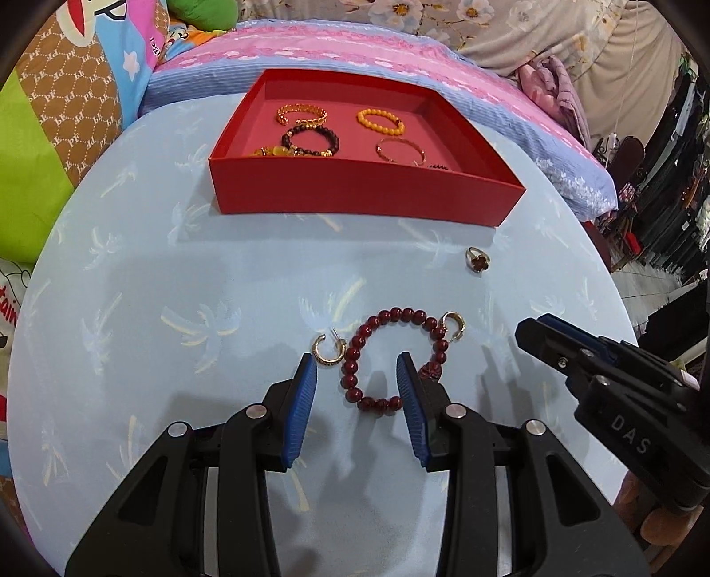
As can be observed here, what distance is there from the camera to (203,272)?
15.4cm

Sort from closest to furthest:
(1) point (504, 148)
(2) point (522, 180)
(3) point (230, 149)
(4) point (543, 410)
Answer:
(4) point (543, 410) < (3) point (230, 149) < (2) point (522, 180) < (1) point (504, 148)

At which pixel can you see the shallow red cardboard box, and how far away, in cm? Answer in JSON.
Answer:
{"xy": [355, 195], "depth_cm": 18.2}

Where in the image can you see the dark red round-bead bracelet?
(386, 355)

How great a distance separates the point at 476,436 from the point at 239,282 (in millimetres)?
146

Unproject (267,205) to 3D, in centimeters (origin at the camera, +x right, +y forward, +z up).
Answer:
(-6.2, 17.9, 5.8)

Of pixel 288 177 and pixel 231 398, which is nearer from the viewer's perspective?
pixel 231 398

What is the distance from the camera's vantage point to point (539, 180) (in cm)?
32.7

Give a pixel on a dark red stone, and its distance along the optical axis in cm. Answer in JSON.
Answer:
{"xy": [477, 260], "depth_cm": 19.1}

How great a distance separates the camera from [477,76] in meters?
0.675

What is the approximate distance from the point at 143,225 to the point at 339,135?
8.36 inches

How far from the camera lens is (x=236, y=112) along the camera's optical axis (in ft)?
0.578

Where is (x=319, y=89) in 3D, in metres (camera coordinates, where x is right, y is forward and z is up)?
(-0.048, 0.295, 0.267)

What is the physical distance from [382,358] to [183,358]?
11.2 centimetres

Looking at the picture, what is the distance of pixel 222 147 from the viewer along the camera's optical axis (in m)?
0.156

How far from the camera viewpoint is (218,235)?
17.0 centimetres

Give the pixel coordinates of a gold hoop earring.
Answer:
(328, 350)

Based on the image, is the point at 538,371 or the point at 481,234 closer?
the point at 538,371

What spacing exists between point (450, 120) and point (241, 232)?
0.925 feet

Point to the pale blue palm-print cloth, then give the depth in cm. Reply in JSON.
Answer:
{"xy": [177, 289], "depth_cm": 14.4}

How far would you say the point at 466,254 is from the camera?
0.203 meters

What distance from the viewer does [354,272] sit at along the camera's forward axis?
0.572 feet
